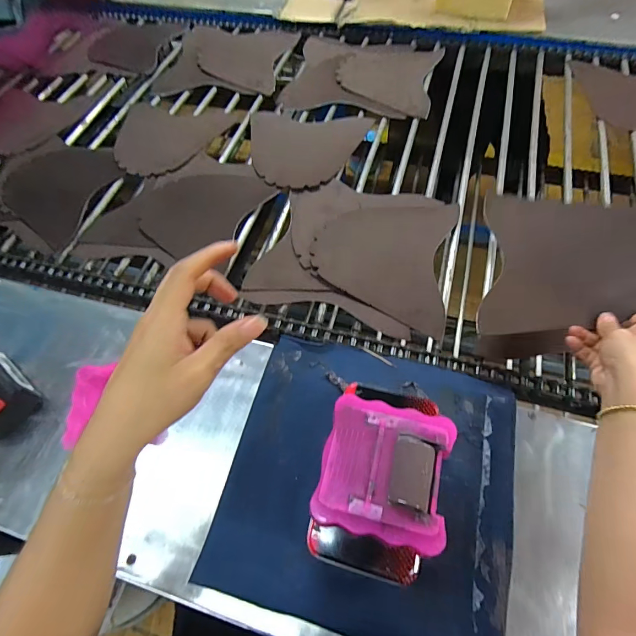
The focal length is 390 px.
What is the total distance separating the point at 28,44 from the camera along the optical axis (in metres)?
0.962

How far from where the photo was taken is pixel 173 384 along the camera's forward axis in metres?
0.236

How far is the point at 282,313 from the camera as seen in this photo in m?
0.575

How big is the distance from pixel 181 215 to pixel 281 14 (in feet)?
2.216

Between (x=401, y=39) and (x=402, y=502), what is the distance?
1.026 m

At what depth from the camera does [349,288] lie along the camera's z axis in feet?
1.916

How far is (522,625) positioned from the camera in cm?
37.3

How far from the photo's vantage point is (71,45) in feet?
3.194

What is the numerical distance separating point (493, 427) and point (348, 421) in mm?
215

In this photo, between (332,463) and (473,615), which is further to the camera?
(473,615)

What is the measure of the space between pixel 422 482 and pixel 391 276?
337 mm

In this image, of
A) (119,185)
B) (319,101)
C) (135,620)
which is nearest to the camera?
(119,185)

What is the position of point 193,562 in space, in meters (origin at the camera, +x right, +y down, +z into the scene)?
(-0.132, 0.259, 0.409)

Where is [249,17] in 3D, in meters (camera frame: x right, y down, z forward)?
(-0.178, -0.775, 1.007)

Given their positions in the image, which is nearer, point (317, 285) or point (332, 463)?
point (332, 463)

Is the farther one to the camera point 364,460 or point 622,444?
point 622,444

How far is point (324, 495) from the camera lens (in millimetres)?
315

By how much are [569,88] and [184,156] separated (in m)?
0.790

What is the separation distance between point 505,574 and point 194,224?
2.211ft

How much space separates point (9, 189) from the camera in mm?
726

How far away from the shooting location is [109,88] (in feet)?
2.969

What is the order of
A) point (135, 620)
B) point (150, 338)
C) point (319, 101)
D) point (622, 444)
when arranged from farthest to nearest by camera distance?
point (135, 620) → point (319, 101) → point (622, 444) → point (150, 338)

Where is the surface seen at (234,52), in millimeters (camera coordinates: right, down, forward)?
(-201, -638, 937)
